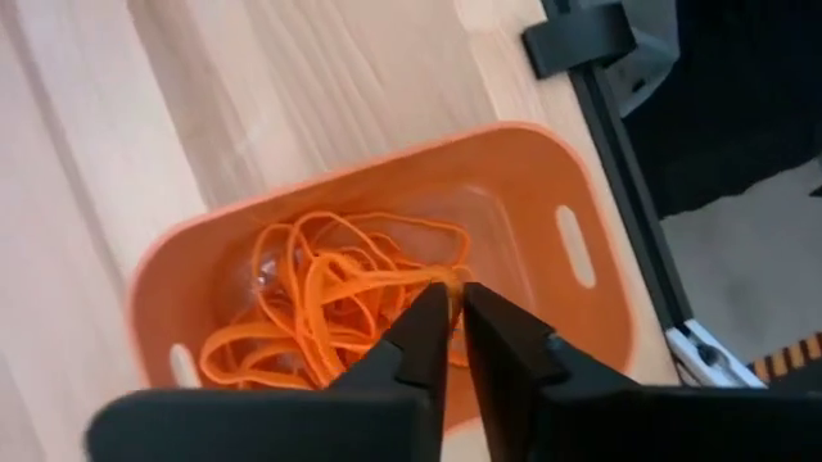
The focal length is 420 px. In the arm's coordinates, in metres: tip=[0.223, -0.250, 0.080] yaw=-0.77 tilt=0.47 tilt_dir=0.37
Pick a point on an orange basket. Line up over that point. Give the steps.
Orange basket: pixel (540, 193)
Where the gripper would land: (399, 290)
Offset right in the image ≈ 0.049 m
Offset up in the image ≈ 0.040 m
Image right, in the arm's axes = (cos(yaw), sin(yaw)) = (cos(-0.77), sin(-0.77)) = (0.718, -0.696)
Image up, in the arm's axes = (-sin(yaw), cos(yaw)) = (0.696, 0.718)
Move = offset right · image right + offset up · image up = 0.049 · (0.718, -0.696) + 0.040 · (0.696, 0.718) = (0.063, -0.005) m
Goal = tip + move = (0.223, -0.250) + (0.063, -0.005) = (0.286, -0.255) m
Length of the move = √(0.063² + (-0.005)²) = 0.063 m
Lined up before the move (within 0.02 m)? 0.063 ≥ 0.02, so no
